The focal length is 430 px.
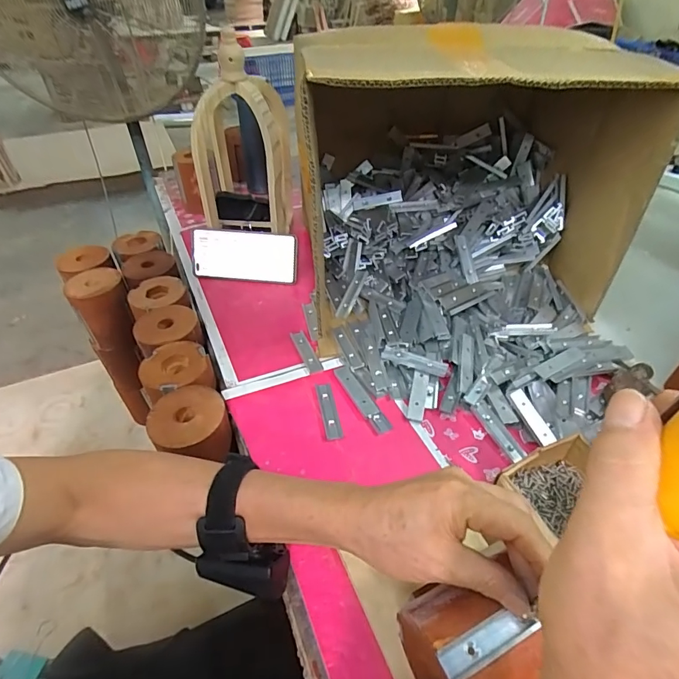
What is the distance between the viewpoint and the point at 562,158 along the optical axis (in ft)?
2.059

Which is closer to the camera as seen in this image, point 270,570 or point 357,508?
point 357,508

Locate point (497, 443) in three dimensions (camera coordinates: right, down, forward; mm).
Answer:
(168, 111, 454)

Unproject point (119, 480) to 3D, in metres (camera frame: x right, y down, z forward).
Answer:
(-0.159, 0.102, 0.309)

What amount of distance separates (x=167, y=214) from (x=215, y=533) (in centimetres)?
72.1

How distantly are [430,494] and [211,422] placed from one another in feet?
0.835

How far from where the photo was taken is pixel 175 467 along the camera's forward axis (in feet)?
1.052

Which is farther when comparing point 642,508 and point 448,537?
point 448,537

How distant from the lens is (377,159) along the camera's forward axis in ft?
2.439

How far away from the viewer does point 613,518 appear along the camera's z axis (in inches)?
5.52

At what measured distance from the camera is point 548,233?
63.5 cm

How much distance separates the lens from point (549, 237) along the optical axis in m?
0.625

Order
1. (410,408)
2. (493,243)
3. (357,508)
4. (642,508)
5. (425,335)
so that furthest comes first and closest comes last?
(493,243) → (425,335) → (410,408) → (357,508) → (642,508)

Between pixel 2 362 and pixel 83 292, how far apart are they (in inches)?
50.02

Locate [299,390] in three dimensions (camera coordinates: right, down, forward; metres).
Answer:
(-0.048, 0.060, 0.504)

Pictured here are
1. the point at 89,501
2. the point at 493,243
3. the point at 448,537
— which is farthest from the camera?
the point at 493,243

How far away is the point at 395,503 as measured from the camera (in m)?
0.266

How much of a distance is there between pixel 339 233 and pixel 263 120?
195 mm

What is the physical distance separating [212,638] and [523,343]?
1.627ft

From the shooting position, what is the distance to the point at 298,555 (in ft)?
1.190

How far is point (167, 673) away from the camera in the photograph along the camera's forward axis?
0.403 m

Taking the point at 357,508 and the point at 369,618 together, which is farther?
the point at 369,618

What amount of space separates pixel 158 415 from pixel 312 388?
17.0 centimetres
